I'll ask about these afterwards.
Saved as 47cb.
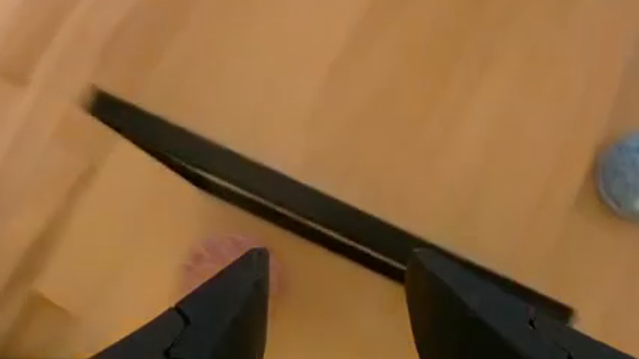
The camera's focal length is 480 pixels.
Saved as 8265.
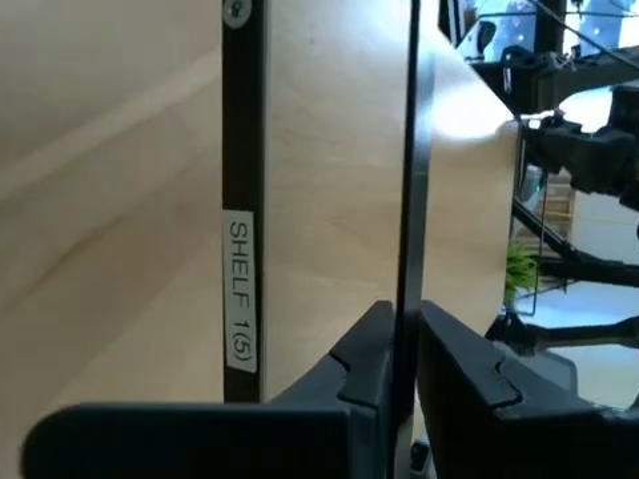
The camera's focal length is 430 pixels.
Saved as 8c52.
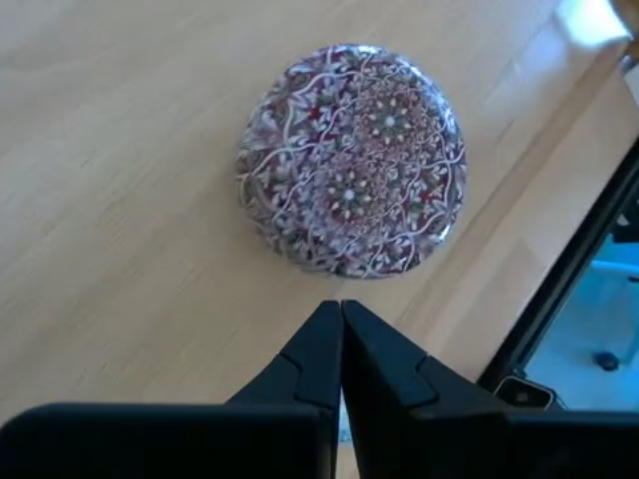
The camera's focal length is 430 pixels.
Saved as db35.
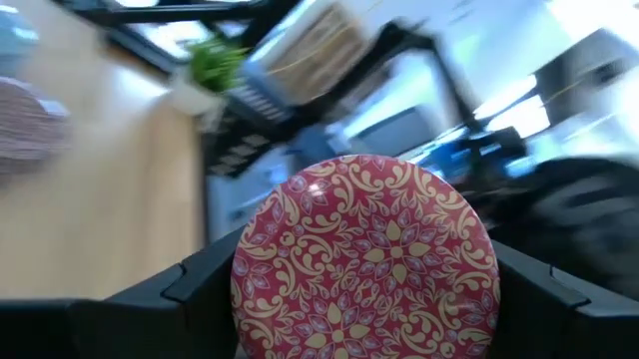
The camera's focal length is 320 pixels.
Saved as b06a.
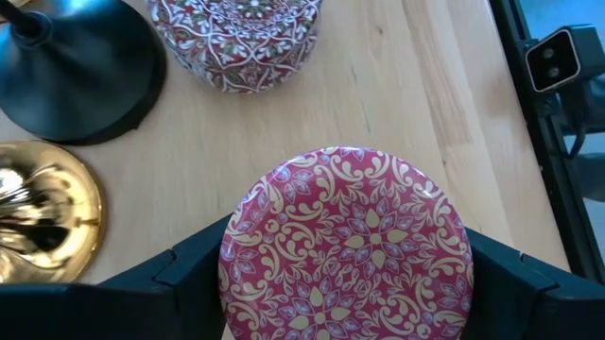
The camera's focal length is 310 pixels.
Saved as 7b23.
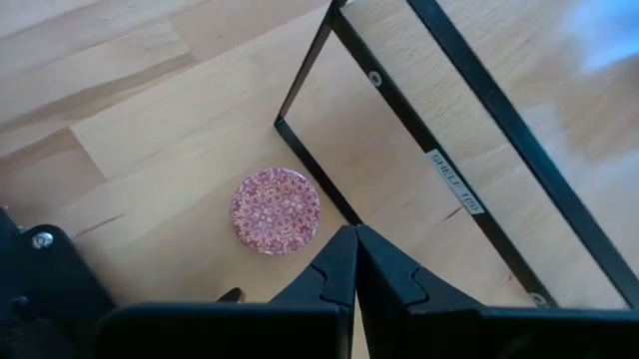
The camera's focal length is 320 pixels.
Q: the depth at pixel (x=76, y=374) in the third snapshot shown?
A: around 0.115 m
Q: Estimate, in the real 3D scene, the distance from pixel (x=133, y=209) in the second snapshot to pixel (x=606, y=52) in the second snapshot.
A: around 0.668 m
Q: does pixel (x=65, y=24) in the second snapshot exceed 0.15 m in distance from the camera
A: yes
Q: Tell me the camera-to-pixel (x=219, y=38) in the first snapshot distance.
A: around 0.227 m
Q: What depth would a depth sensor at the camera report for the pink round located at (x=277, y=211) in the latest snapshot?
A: around 0.223 m
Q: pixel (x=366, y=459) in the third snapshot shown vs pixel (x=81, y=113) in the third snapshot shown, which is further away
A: pixel (x=81, y=113) in the third snapshot shown
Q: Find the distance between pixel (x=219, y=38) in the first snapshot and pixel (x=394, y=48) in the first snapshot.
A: around 0.082 m
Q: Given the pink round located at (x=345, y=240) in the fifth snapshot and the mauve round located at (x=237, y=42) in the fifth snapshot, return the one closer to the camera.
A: the pink round
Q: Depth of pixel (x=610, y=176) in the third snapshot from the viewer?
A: around 0.440 m
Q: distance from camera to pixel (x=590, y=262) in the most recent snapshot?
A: around 0.157 m
